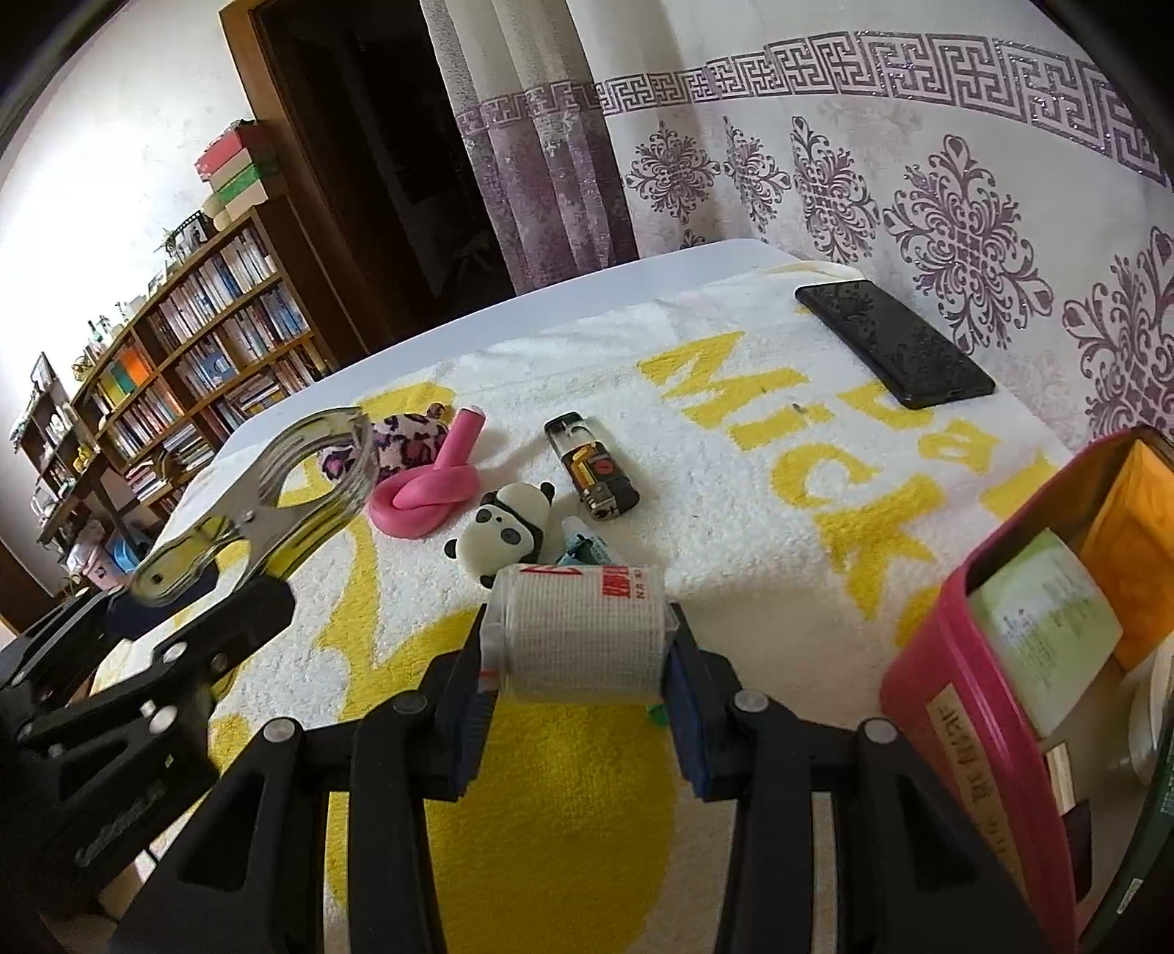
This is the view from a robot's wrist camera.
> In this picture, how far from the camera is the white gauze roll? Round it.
Roughly 10 cm.
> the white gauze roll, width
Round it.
Roughly 4 cm.
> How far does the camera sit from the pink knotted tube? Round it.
Roughly 22 cm.
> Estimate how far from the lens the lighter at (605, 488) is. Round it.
Roughly 20 cm.
